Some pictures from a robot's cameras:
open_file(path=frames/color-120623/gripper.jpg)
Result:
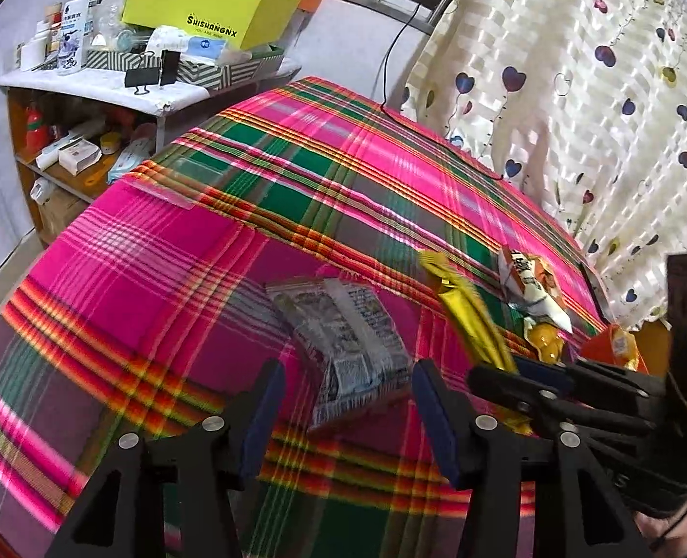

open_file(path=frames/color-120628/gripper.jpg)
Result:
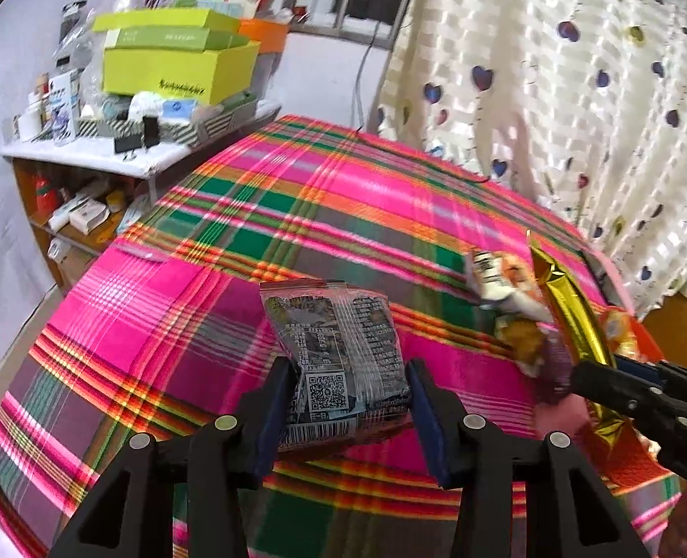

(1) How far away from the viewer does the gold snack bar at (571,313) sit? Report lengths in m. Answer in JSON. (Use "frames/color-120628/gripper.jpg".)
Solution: {"answer_m": 0.121}
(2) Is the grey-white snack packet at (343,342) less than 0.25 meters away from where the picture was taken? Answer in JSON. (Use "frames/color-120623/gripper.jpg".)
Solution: {"answer": true}
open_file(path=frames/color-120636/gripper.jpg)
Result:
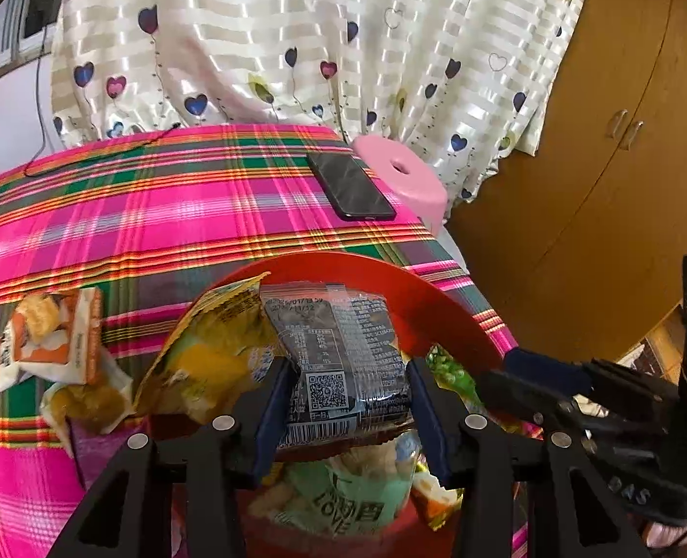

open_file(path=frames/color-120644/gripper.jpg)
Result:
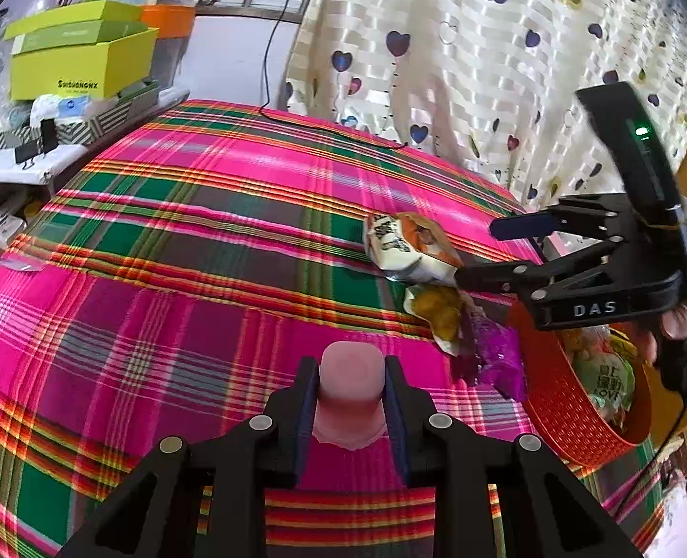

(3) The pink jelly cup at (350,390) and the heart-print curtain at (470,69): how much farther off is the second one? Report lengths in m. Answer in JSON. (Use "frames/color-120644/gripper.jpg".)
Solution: {"answer_m": 0.404}
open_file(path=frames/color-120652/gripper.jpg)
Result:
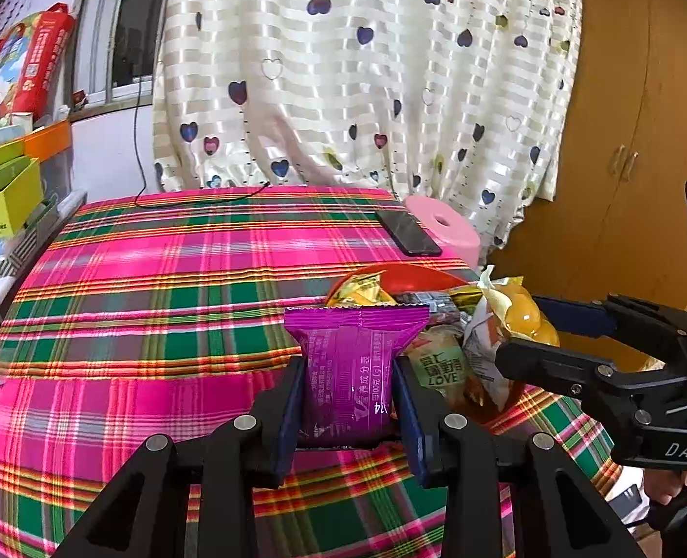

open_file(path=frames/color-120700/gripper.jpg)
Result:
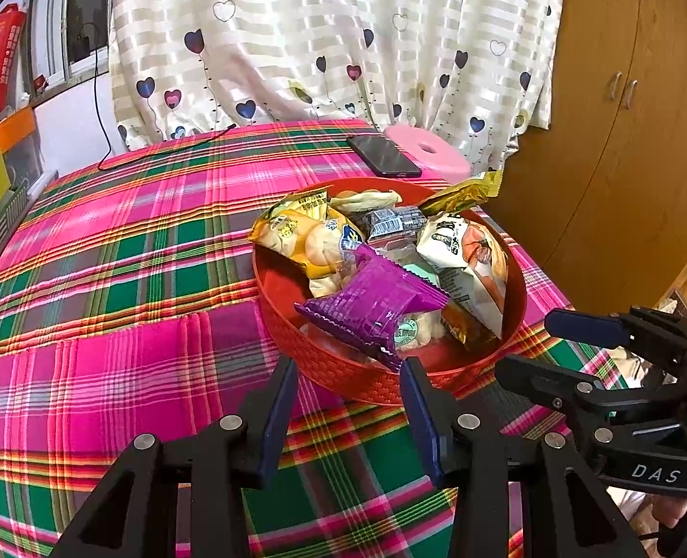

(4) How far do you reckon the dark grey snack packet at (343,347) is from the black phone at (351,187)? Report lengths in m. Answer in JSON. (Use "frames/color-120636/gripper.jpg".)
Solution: {"answer_m": 0.298}
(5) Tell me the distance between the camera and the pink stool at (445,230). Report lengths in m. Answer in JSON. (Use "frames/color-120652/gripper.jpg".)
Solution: {"answer_m": 0.732}
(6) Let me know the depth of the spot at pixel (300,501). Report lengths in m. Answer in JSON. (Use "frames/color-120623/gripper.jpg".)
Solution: {"answer_m": 0.104}
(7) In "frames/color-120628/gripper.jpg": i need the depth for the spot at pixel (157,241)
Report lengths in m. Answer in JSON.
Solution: {"answer_m": 0.226}
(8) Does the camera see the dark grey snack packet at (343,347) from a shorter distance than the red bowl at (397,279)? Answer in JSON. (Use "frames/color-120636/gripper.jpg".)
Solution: {"answer": true}
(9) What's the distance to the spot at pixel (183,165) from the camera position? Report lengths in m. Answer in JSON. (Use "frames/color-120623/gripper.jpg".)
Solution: {"answer_m": 0.199}
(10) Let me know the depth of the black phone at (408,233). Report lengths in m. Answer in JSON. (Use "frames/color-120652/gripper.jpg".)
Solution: {"answer_m": 0.539}
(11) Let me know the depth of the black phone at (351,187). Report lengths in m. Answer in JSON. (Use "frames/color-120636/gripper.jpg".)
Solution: {"answer_m": 0.374}
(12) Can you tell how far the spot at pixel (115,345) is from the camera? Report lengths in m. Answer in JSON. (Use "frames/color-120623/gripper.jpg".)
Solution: {"answer_m": 0.110}
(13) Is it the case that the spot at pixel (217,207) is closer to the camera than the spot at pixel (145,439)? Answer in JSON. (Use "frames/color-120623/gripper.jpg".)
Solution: {"answer": false}
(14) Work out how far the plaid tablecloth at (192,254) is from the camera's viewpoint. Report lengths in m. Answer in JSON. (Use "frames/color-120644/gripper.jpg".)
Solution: {"answer_m": 0.200}
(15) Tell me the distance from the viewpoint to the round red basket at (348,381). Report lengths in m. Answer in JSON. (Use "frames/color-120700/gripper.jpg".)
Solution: {"answer_m": 0.163}
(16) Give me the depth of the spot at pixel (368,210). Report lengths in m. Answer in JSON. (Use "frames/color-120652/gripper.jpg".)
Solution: {"answer_m": 0.622}
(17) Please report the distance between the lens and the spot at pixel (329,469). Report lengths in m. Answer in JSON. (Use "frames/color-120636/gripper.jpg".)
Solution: {"answer_m": 0.109}
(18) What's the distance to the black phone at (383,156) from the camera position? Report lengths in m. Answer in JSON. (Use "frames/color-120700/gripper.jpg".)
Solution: {"answer_m": 0.457}
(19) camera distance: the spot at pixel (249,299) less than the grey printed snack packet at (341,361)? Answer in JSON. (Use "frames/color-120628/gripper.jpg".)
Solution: {"answer": false}
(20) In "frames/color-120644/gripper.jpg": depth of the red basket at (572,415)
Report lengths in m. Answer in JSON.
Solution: {"answer_m": 0.152}
